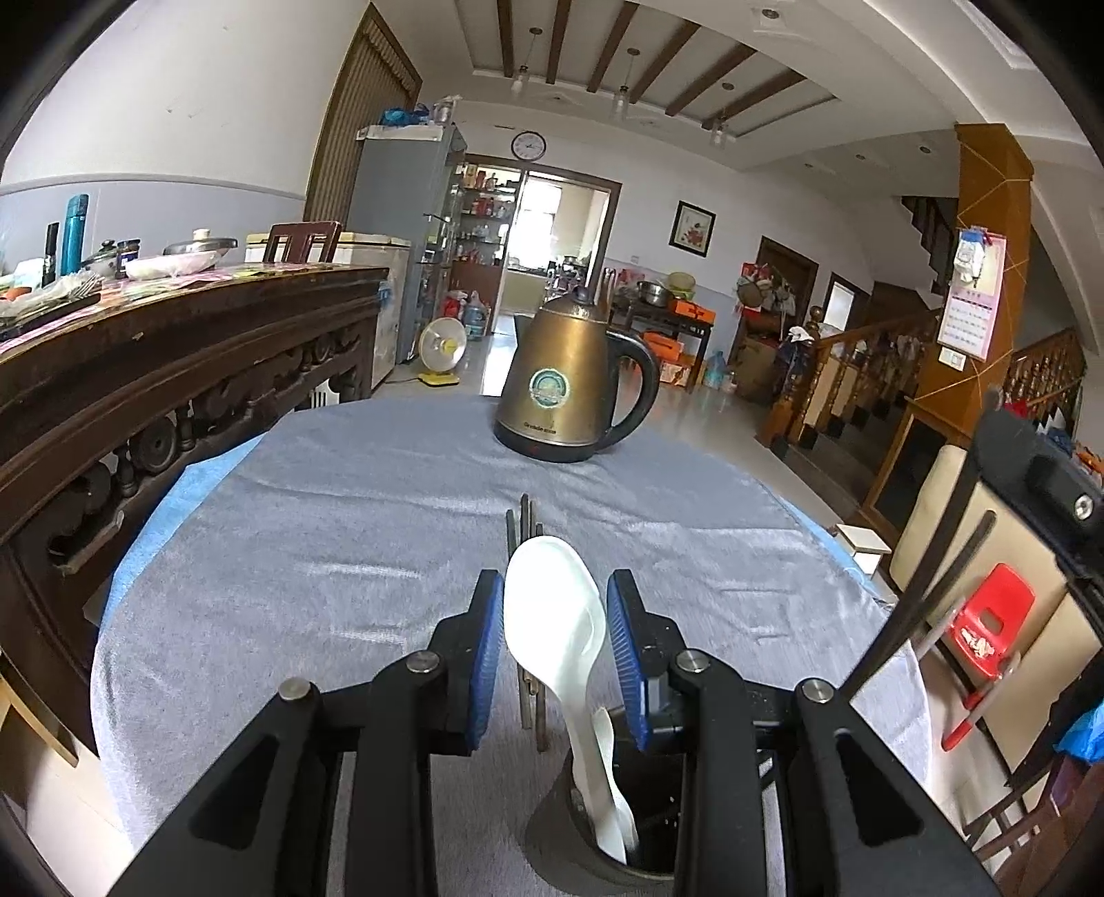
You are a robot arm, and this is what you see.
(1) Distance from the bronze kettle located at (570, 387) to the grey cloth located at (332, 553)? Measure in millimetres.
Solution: About 354mm, straight-line.
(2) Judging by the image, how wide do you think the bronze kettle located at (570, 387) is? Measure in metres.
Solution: That'd be about 0.207m.
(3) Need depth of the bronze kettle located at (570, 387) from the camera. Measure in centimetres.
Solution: Somewhere near 54.4cm.
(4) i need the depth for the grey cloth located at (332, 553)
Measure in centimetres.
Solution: I'd say 32.7cm.
